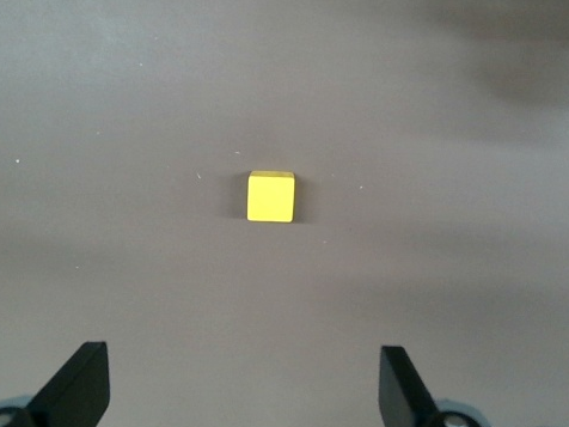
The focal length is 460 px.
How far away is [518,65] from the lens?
0.513m

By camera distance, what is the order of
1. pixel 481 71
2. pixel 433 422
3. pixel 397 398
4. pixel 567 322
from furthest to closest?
pixel 567 322, pixel 481 71, pixel 397 398, pixel 433 422

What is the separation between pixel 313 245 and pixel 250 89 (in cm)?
20.1

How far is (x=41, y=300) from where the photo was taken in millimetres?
588

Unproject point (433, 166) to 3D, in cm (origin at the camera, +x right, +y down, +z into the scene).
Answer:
(17.4, -5.5, 54.1)

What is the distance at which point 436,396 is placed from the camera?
61.0 cm

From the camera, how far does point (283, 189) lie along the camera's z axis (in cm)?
49.5

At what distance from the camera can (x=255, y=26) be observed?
1.663 feet

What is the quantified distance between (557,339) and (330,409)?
0.301 meters

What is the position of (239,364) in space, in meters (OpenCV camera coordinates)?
(-0.058, 0.193, 0.604)

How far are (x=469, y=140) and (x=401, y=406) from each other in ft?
1.534

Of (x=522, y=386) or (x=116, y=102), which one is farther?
(x=522, y=386)

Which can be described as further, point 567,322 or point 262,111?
point 567,322

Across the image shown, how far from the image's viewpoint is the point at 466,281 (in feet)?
1.883

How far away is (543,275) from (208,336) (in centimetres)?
42.2

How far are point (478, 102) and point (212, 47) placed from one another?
310 mm

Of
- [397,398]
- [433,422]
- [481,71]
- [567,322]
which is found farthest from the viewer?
[567,322]

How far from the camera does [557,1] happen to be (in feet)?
1.629

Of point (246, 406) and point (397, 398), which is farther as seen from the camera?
point (246, 406)

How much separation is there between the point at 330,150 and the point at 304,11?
15.8cm

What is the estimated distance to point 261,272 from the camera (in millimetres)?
575

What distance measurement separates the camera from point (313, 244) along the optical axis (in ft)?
1.857

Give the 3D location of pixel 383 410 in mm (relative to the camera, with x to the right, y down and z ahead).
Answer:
(31, 62, 148)
